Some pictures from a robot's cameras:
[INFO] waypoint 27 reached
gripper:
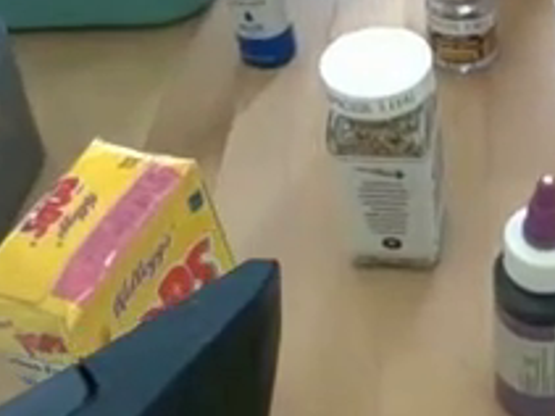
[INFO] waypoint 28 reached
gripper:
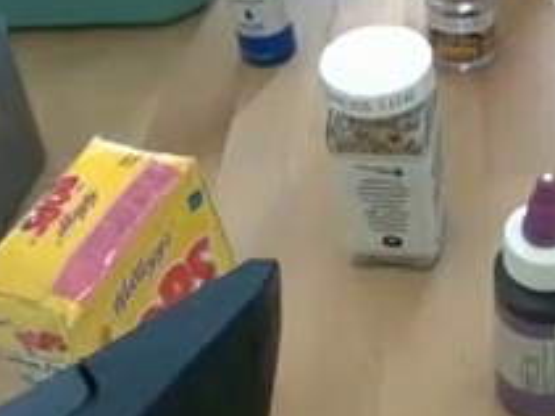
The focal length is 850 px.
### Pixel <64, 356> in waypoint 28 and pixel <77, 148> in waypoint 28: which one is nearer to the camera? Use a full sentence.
Weighing pixel <64, 356> in waypoint 28 against pixel <77, 148> in waypoint 28 for camera distance, the nearer is pixel <64, 356> in waypoint 28.

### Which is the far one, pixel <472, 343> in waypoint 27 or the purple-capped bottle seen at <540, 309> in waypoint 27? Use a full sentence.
Of pixel <472, 343> in waypoint 27 and the purple-capped bottle seen at <540, 309> in waypoint 27, the more remote from the camera is pixel <472, 343> in waypoint 27.

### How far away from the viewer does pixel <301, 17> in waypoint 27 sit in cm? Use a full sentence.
Pixel <301, 17> in waypoint 27 appears at a camera distance of 55.3 cm.

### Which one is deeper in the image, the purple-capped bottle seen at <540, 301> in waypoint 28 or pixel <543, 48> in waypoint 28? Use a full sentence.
Of pixel <543, 48> in waypoint 28 and the purple-capped bottle seen at <540, 301> in waypoint 28, the camera is farther from pixel <543, 48> in waypoint 28.

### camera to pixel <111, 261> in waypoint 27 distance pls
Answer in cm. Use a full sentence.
Pixel <111, 261> in waypoint 27 has a depth from the camera of 26.7 cm.

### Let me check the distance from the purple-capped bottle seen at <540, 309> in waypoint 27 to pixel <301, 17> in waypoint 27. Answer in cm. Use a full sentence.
distance from the purple-capped bottle seen at <540, 309> in waypoint 27 to pixel <301, 17> in waypoint 27 is roughly 32.4 cm

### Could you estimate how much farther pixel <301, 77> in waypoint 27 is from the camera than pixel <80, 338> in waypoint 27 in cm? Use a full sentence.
With pixel <80, 338> in waypoint 27 set to zero depth, pixel <301, 77> in waypoint 27 sits at 24.6 cm.

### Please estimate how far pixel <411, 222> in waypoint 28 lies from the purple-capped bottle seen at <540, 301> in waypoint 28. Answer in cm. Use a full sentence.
The real-world distance between pixel <411, 222> in waypoint 28 and the purple-capped bottle seen at <540, 301> in waypoint 28 is approximately 10.0 cm.

